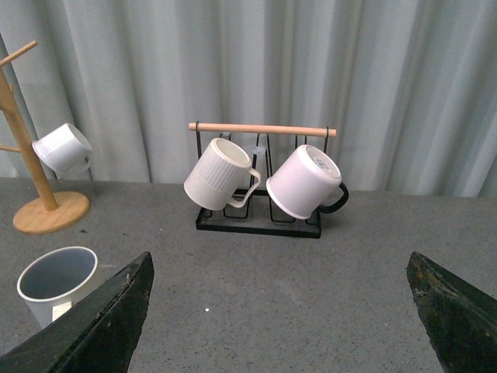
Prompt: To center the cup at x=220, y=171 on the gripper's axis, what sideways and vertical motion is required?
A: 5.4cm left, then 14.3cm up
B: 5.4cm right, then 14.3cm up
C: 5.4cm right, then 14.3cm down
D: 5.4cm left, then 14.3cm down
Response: D

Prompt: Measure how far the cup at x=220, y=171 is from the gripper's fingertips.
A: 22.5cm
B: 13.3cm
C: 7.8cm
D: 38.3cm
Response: D

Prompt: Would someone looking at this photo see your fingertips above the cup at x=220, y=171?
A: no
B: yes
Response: A

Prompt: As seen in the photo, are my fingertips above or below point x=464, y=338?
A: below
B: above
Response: B

